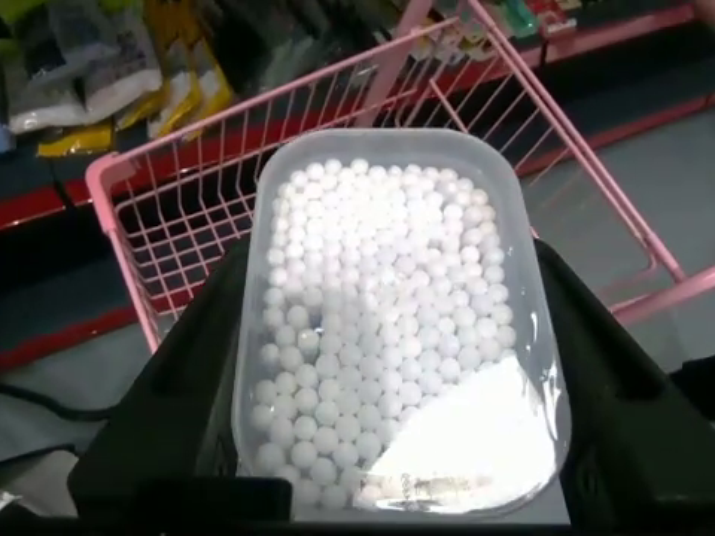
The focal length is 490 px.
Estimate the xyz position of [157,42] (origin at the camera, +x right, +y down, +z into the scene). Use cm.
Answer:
(-31.0, -35.0, 74.2)

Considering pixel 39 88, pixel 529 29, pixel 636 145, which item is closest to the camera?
pixel 39 88

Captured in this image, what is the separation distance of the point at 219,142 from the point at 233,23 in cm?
20.7

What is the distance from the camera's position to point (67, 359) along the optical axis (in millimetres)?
1060

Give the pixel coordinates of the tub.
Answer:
(392, 311)

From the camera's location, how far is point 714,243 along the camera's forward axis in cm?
152.6

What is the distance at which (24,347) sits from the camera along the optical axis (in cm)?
98.8

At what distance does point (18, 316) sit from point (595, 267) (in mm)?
1489

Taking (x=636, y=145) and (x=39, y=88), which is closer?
(x=39, y=88)

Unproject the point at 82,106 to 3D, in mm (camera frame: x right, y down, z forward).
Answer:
(-400, -236, 695)

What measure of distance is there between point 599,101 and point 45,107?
1.431 m

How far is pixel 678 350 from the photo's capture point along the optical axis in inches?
54.73

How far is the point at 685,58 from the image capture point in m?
1.543

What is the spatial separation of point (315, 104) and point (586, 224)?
3.392 feet

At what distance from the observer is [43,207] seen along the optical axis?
0.695 metres

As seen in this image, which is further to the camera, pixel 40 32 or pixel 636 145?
pixel 636 145

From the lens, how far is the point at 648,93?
1503 mm

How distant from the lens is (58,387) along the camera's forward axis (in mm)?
1042
